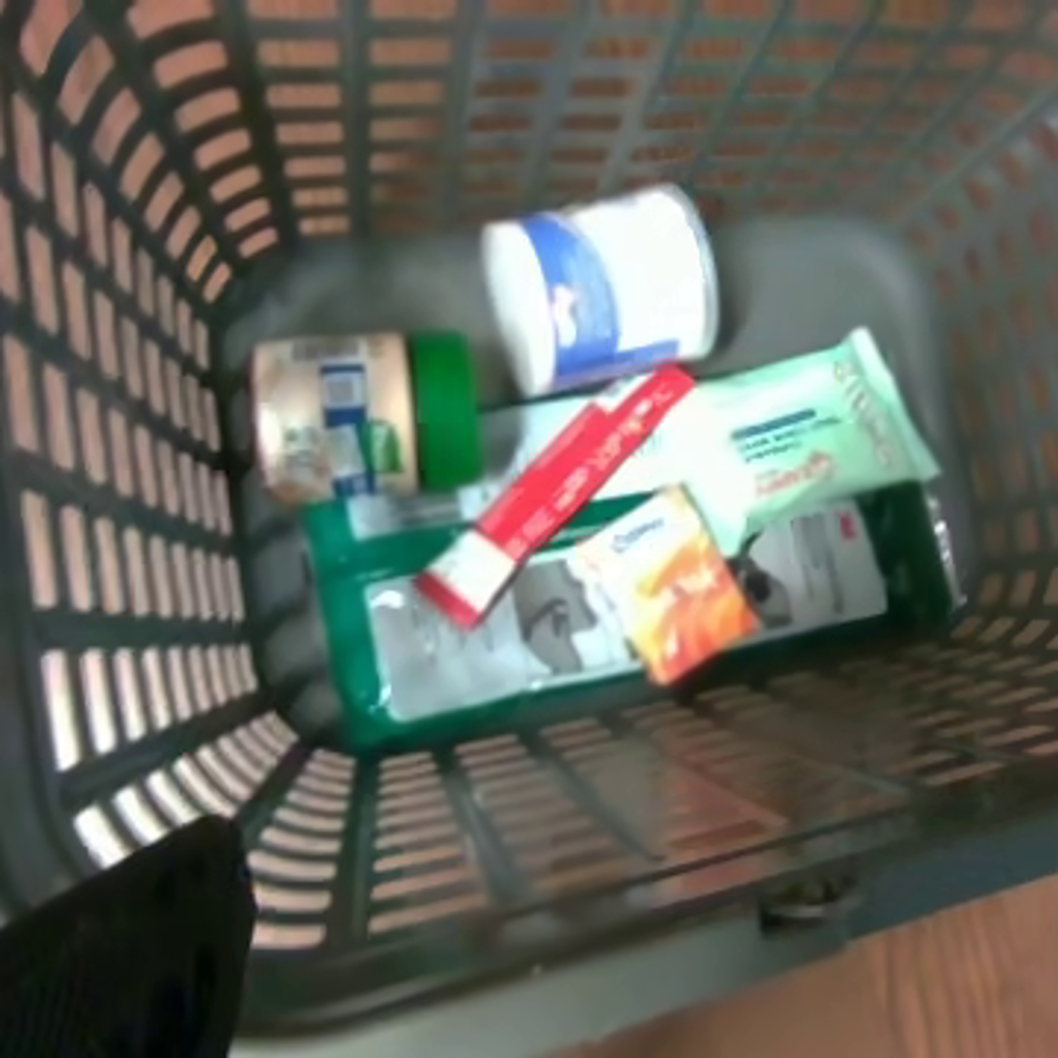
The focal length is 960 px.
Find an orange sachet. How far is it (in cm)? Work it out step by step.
Pixel: (677, 583)
Edge pixels: (621, 518), (706, 656)
Span in pixels = √((706 − 621)² + (656 − 518)²) = 162 px
Real span ≈ 7.1 cm
Distance from the camera = focal length × real span ÷ span in pixels = 960 × 7.1 ÷ 162 = 42.1 cm
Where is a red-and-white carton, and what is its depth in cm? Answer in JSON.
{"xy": [559, 492], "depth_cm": 42.9}
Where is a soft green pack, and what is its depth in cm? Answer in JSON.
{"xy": [824, 442], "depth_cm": 46.1}
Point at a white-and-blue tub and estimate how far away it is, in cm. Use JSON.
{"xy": [603, 289], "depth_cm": 39.2}
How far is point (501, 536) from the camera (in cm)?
41.7
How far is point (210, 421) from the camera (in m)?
0.386
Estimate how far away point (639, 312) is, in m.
0.402
